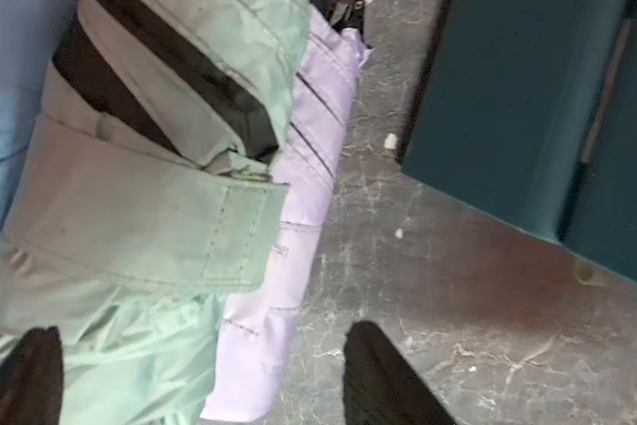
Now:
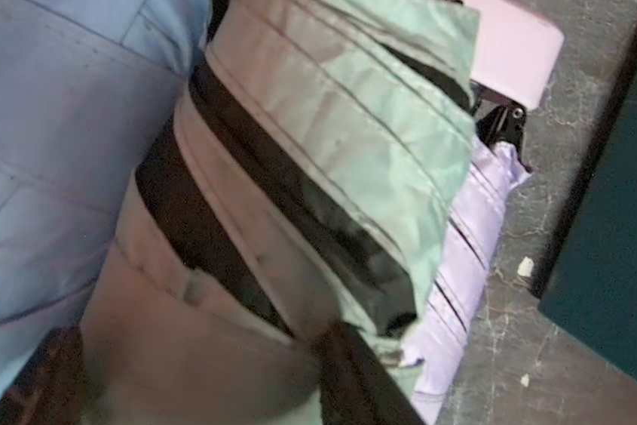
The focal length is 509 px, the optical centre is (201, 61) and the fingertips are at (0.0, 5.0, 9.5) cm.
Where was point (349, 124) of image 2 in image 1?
out of view
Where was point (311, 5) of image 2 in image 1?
out of view
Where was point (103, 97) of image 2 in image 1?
out of view
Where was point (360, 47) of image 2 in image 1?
out of view
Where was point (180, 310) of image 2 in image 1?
[94, 145]
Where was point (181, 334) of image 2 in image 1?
[96, 163]
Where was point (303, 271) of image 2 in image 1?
[186, 108]
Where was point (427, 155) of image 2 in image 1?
[270, 18]
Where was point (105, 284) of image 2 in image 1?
[36, 144]
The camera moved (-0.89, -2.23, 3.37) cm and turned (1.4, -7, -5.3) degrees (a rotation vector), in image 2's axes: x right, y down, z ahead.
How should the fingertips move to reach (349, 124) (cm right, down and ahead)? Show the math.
In image 1: out of view, so can't triangulate
Depth by eye ≈ 9.3 cm
Right of the camera = (x − centre x) × depth ÷ focal length = (349 − 201) × 9.3 ÷ 509 = 2.7 cm
Down from the camera = (y − centre y) × depth ÷ focal length = (124 − 61) × 9.3 ÷ 509 = 1.2 cm
Offset = (right, down, depth) − fingertips = (2.7, 1.2, 9.3) − (0.0, 5.0, 9.5) = (2.7, -3.8, -0.2) cm
Would the fingertips close on that exact spot? no
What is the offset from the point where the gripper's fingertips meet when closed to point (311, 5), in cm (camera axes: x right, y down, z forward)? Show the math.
In image 1: out of view, so can't triangulate
Depth by eye ≈ 9.3 cm
Right of the camera = (x − centre x) × depth ÷ focal length = (311 − 201) × 9.3 ÷ 509 = 2.0 cm
Down from the camera = (y − centre y) × depth ÷ focal length = (5 − 61) × 9.3 ÷ 509 = -1.0 cm
Offset = (right, down, depth) − fingertips = (2.0, -1.0, 9.3) − (0.0, 5.0, 9.5) = (2.0, -6.0, -0.2) cm
Would the fingertips close on that exact spot? no
